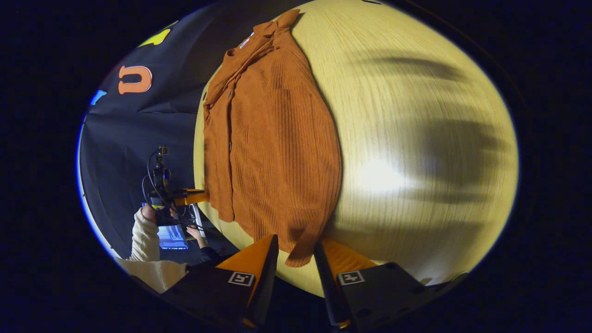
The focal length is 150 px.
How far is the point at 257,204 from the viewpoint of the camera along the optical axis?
18.3 cm

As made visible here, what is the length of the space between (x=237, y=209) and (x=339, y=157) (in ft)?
0.671

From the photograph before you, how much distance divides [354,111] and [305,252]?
0.146m

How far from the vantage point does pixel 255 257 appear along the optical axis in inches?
3.57

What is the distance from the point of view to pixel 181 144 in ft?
2.630

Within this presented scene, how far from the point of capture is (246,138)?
0.652 ft

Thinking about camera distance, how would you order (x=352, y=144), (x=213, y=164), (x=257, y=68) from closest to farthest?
1. (x=352, y=144)
2. (x=257, y=68)
3. (x=213, y=164)

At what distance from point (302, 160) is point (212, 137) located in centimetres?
32.9

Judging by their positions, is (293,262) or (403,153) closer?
(403,153)

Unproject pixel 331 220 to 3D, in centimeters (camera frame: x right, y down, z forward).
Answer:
(3.2, 5.1, 12.5)

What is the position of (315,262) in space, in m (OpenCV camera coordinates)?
(0.021, 0.120, 0.141)

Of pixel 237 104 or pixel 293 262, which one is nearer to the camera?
pixel 293 262

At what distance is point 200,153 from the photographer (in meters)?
0.526

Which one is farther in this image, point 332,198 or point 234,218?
point 234,218

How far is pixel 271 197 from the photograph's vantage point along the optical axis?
0.545ft

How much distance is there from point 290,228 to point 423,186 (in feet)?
0.418

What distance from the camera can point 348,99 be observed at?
11.2 centimetres

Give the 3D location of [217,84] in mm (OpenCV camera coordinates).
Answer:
(-212, -259, 294)

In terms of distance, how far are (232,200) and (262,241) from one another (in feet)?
0.503

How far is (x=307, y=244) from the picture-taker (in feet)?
0.379

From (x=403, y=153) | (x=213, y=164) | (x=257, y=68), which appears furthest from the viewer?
(x=213, y=164)

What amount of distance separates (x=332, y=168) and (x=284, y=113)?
0.078 meters

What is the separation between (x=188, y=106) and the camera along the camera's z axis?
2.221 feet
